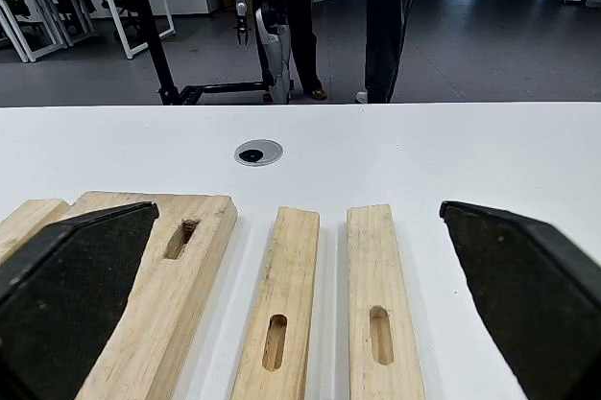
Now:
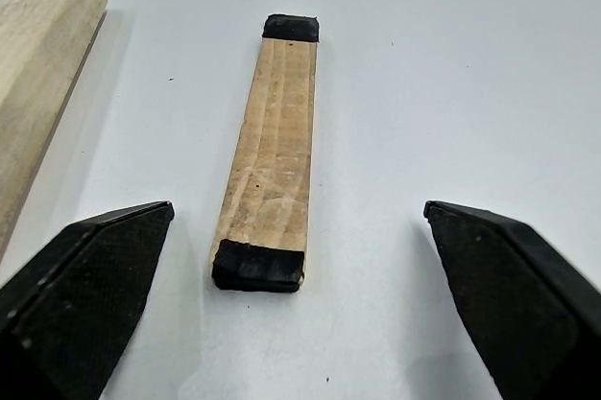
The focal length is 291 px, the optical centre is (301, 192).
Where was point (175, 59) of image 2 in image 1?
[442, 273]
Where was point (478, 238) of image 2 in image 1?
on the gripper
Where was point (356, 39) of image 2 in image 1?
hidden
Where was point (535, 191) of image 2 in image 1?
out of view
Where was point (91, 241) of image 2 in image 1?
on the gripper
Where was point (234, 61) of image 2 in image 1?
hidden
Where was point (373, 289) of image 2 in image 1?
out of view
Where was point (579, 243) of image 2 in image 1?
out of view
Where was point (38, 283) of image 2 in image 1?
on the gripper
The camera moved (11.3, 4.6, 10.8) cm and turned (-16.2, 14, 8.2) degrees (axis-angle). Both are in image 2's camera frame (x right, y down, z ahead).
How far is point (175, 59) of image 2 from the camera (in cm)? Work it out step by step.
Same point in image 1: (442, 273)
Lens distortion: small
Without the rotation = (442, 273) rotated by (16.2, -14, -8.2) degrees = (363, 172)
Parallax in x = 363 - 175 = 188 px
Pixels from centre = 363 - 301 = 62 px
Depth = (focal length × move right - pixels from centre × move ahead) / parallax = (291 × 11.3 - 62 × 10.8) / 188 = (3288.3 - 669.6) / 188 = 2618.7 / 188 = 13.9 cm
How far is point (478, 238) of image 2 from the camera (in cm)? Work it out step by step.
Same point in image 1: it moves with the camera, so can't triangulate
Estimated depth ≈ 7.2 cm
